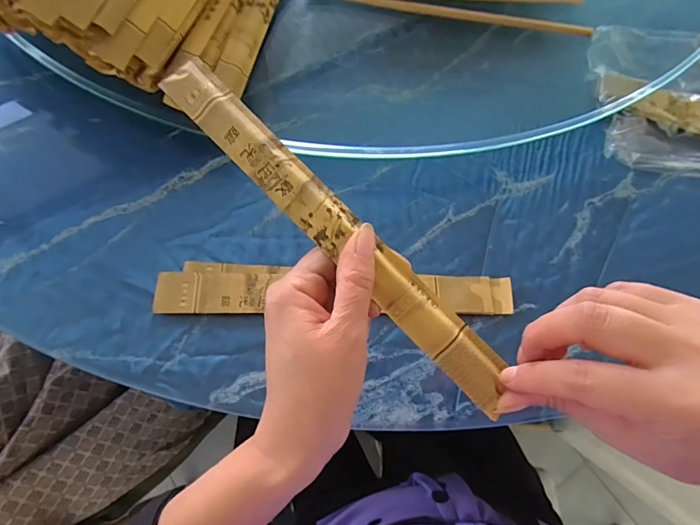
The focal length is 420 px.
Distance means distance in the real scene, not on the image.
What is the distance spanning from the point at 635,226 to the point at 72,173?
1.664 feet

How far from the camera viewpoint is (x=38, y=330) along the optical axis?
321mm

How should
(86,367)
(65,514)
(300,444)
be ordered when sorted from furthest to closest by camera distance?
1. (65,514)
2. (86,367)
3. (300,444)

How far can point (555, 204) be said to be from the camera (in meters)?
0.384

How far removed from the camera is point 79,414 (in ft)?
1.682

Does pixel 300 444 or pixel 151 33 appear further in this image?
pixel 151 33

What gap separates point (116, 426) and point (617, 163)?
2.026 ft

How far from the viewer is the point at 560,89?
426mm

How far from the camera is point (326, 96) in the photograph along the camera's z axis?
1.291 feet

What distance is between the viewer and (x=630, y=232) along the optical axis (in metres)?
0.376

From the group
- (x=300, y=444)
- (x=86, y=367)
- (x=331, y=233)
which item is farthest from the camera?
(x=86, y=367)

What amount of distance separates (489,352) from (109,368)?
27.2cm

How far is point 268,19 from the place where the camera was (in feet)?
1.295

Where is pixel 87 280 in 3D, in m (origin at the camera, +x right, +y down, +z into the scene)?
(-0.211, 0.014, 0.341)

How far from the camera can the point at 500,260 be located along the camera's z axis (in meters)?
0.360

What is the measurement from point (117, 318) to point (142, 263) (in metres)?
0.047

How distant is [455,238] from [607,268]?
0.131 meters

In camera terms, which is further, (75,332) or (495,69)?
(495,69)

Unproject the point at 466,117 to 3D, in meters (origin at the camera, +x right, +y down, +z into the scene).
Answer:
(0.112, -0.139, 0.408)

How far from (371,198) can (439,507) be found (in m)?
0.288

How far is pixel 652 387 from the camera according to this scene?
0.170 meters

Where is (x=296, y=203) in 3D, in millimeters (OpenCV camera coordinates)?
(-30, -33, 238)

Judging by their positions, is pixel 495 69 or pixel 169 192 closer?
pixel 169 192
